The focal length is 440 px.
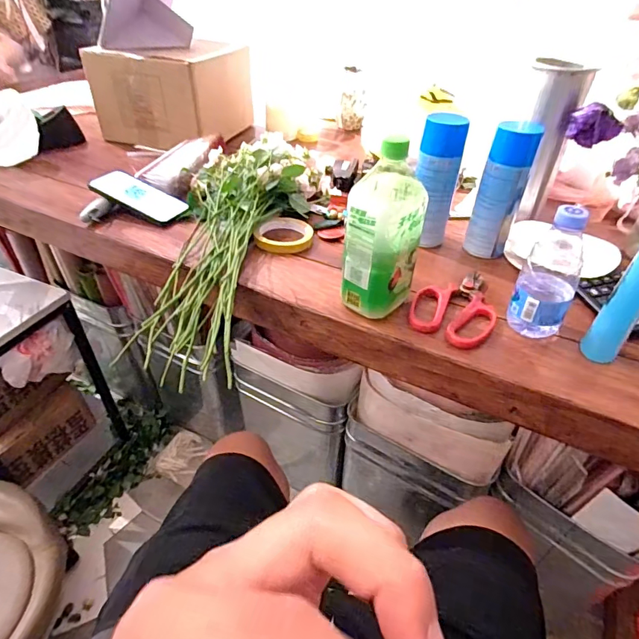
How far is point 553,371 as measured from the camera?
53.1 cm

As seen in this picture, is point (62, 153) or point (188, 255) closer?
point (188, 255)

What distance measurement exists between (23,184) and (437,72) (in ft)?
3.159

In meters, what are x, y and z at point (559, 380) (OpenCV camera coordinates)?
(0.283, 0.072, 0.515)

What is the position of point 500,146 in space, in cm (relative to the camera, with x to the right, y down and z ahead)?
(25.7, -24.6, 61.9)

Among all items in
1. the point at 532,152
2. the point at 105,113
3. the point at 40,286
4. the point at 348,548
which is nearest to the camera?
the point at 348,548

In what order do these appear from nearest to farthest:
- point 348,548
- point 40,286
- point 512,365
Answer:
point 348,548 → point 512,365 → point 40,286

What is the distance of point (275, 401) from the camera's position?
3.306 ft

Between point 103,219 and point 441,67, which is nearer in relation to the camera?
point 103,219

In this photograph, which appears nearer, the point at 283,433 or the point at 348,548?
the point at 348,548

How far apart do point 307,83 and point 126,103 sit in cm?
49.6

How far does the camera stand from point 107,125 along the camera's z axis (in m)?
1.050

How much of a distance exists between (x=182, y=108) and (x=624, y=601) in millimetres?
1433

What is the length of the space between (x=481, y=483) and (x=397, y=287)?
44.1 cm

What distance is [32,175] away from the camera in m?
0.892

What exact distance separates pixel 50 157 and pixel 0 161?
0.339 ft

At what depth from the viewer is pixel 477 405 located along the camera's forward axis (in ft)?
1.797

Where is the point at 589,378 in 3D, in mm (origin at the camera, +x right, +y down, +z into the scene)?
(325, 71, 525)

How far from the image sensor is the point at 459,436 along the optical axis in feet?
2.407

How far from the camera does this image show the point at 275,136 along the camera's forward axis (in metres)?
0.821

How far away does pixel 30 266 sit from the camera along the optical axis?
3.951ft

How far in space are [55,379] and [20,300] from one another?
22.1 centimetres

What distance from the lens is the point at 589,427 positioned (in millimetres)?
489
